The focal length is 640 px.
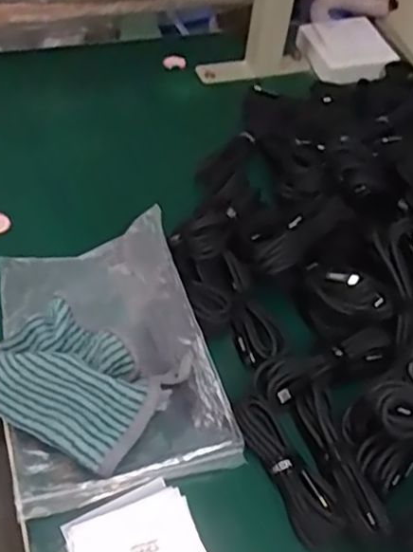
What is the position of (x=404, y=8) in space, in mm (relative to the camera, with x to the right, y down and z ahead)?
(226, -304, 778)

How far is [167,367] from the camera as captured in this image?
0.441m

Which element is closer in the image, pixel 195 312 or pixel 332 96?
pixel 195 312

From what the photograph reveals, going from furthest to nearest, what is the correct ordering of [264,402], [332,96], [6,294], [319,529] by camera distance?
1. [332,96]
2. [6,294]
3. [264,402]
4. [319,529]

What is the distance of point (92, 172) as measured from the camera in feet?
2.180

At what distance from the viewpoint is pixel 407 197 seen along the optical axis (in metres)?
0.497

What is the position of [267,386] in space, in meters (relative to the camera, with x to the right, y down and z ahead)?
(0.042, 0.076, 0.437)

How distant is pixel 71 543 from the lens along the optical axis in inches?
14.23

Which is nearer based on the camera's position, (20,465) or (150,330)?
(20,465)

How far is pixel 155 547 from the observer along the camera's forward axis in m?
0.365

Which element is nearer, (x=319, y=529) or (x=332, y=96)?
(x=319, y=529)

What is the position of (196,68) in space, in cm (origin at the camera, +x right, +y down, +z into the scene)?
(-1.1, -22.0, 70.9)

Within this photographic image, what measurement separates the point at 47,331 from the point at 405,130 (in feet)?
1.175

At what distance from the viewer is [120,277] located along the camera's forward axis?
0.498m

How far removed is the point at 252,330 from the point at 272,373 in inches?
1.65

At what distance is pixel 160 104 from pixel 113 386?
374mm

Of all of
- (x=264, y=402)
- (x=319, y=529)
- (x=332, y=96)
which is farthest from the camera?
(x=332, y=96)

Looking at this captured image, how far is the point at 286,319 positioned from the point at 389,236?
95mm

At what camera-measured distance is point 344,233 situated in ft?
1.654

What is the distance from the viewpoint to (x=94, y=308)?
1.566 feet

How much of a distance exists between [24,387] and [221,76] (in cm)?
43.9

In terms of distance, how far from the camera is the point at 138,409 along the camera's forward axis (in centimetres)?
39.8

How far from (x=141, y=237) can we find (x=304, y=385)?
166 millimetres
